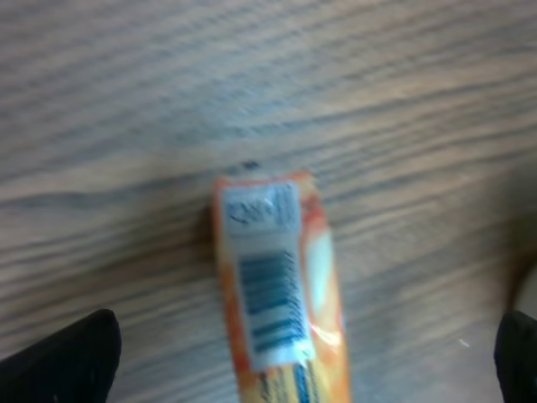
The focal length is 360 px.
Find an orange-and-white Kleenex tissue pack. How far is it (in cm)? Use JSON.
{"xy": [273, 236], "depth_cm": 8.5}
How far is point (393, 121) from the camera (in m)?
0.148
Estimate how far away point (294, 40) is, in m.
0.138
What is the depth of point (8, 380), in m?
0.060
